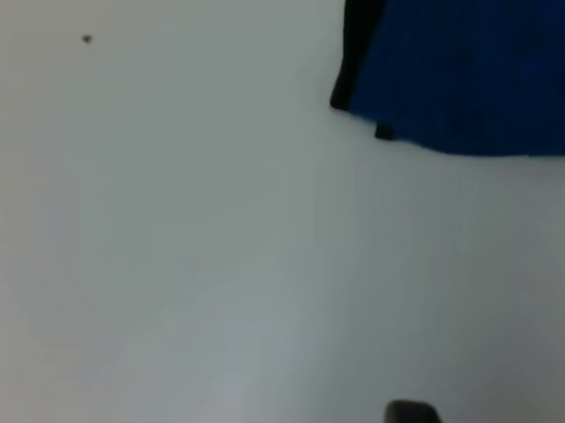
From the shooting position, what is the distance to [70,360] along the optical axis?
13.04 inches

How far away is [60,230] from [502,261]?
190 millimetres

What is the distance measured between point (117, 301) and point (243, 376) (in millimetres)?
63

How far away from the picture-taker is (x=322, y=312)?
0.334 m

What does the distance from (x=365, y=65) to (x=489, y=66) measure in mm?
52

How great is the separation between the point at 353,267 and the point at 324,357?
1.58 inches

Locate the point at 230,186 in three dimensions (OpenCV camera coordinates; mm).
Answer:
(-23, -11, 345)

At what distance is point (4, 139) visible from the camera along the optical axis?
13.78 inches

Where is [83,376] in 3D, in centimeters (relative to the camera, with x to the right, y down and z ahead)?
(-8.4, 7.0, 33.0)

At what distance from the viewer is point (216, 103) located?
35.2cm

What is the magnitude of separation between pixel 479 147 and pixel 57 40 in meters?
0.193

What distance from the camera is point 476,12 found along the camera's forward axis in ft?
1.144

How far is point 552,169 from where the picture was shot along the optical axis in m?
0.345

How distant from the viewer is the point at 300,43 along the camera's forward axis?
0.358 m

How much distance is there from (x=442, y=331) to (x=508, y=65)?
0.117m

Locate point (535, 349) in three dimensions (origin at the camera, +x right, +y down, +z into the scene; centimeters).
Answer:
(10.5, 5.8, 33.0)

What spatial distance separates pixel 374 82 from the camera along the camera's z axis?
34.6 cm

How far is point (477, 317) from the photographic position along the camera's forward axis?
333 mm
